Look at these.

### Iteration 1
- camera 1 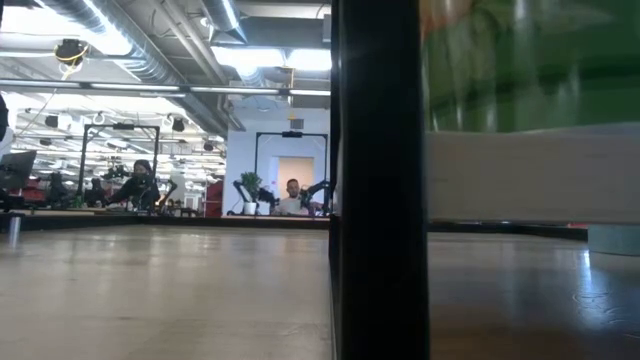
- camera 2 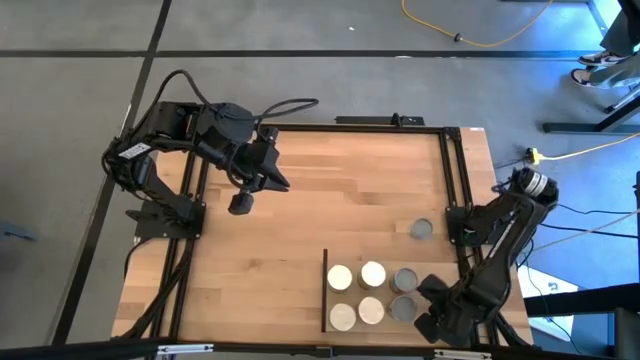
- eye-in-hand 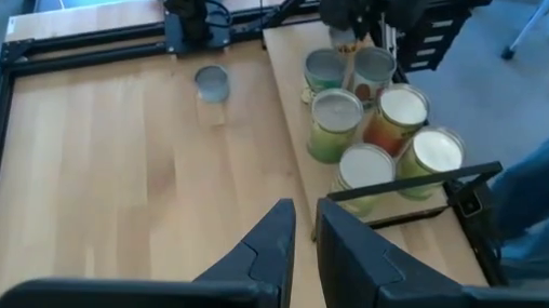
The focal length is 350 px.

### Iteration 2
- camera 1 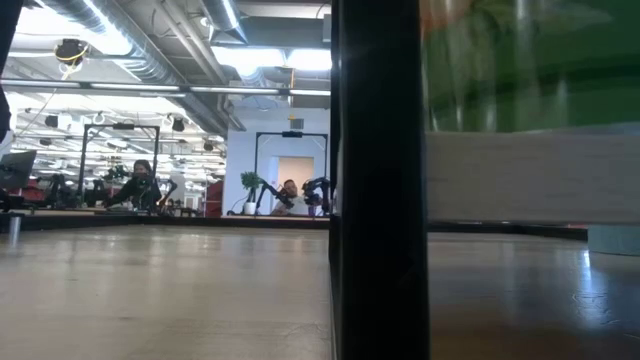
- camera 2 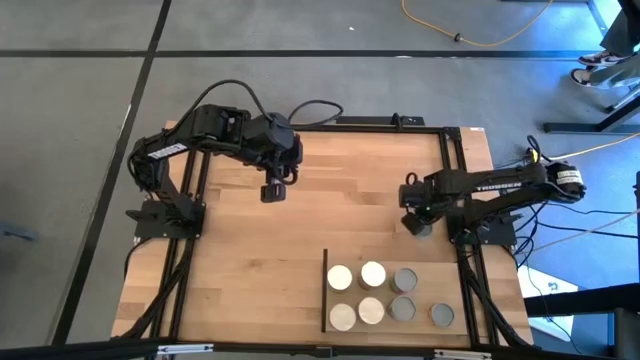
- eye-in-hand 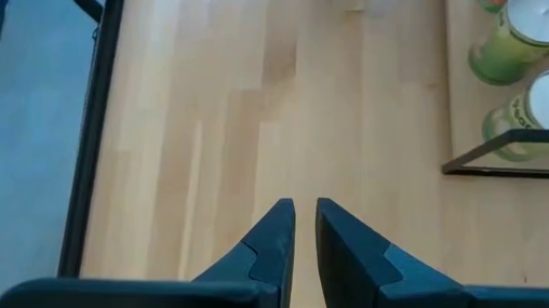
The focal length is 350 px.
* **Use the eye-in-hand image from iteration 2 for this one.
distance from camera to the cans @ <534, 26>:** 32.1 cm.
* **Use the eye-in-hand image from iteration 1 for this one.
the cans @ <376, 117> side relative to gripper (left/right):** Right.
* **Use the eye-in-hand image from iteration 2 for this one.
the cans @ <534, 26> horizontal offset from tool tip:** Right by 23.3 cm.
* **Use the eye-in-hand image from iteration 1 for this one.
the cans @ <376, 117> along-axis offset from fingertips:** 38.2 cm.
